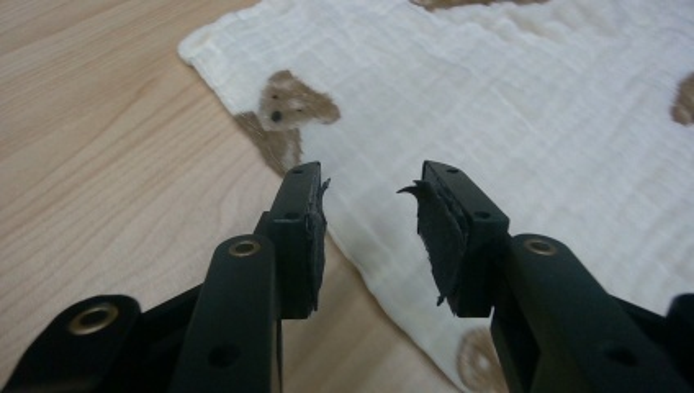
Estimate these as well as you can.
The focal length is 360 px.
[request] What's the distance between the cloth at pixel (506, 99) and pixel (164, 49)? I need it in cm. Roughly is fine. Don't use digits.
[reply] Seventeen centimetres
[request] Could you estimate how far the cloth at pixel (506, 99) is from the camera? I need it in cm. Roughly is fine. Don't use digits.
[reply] Seventeen centimetres
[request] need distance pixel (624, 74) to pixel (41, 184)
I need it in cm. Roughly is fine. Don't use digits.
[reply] Twenty-eight centimetres
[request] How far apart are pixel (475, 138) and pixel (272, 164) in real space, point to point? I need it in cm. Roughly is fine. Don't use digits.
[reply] Nine centimetres
